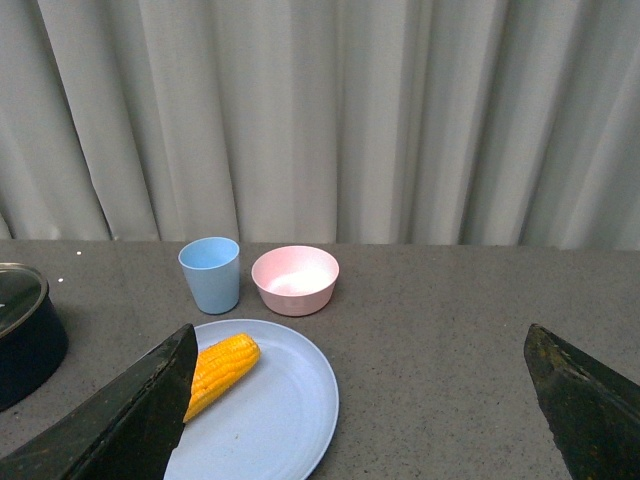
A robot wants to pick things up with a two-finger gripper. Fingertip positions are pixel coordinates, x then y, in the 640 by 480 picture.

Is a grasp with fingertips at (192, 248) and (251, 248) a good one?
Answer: No

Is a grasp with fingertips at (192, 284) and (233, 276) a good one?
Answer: No

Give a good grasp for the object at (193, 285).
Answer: [[177, 277], [246, 265]]

